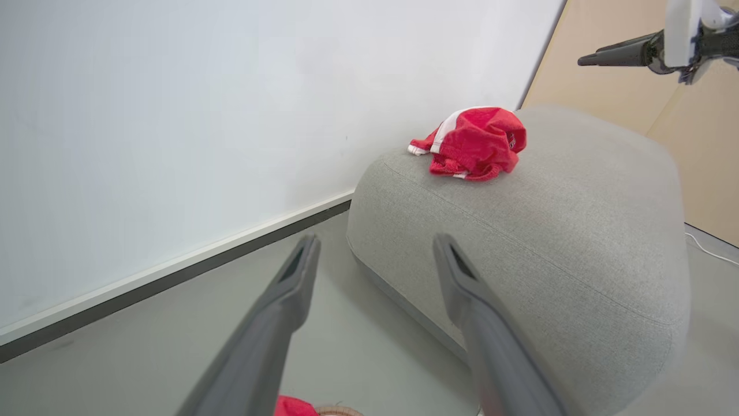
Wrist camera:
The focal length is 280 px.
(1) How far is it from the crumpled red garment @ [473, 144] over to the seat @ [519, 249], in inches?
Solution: That's roughly 6.8 inches.
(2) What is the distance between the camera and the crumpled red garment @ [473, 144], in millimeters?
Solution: 438 millimeters.
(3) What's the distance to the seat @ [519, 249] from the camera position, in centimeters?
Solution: Estimated at 40.0 centimeters.
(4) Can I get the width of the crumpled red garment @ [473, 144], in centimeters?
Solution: The crumpled red garment @ [473, 144]: about 11.4 centimeters.
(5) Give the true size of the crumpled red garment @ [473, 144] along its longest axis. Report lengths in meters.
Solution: Around 0.199 meters, longest side.
